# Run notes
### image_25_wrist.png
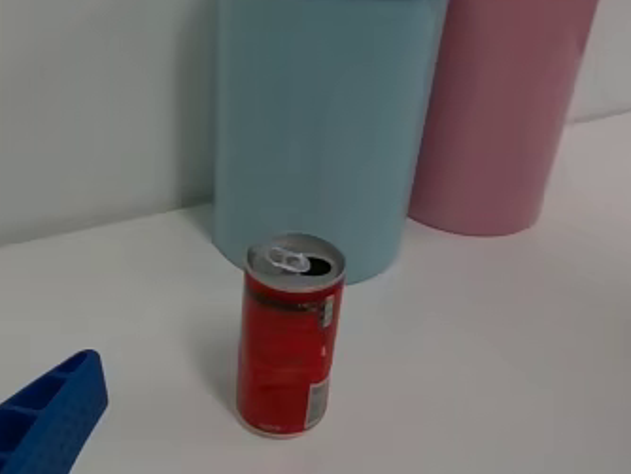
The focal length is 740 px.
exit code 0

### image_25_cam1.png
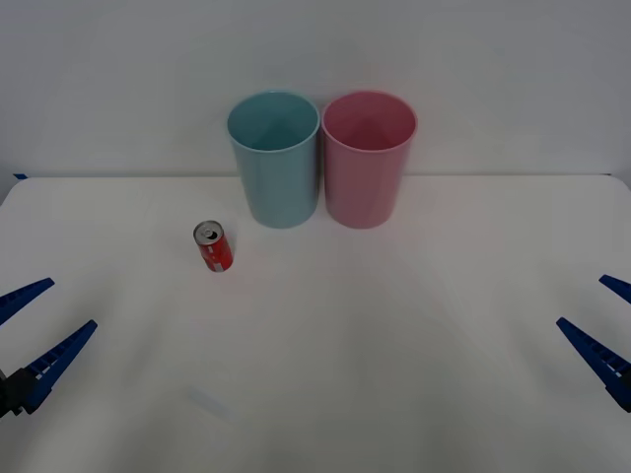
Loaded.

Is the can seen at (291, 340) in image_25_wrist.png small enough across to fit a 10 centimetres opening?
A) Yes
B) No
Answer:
A
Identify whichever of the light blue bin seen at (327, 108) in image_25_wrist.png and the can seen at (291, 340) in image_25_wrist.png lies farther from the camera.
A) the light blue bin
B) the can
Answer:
A
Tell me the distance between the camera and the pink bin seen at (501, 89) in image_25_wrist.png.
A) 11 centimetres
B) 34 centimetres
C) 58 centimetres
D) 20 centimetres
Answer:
C
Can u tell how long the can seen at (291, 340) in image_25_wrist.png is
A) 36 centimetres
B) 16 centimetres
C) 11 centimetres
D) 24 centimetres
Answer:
C
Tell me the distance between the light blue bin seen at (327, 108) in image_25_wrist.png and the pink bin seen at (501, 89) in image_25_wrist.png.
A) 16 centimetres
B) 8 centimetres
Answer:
A
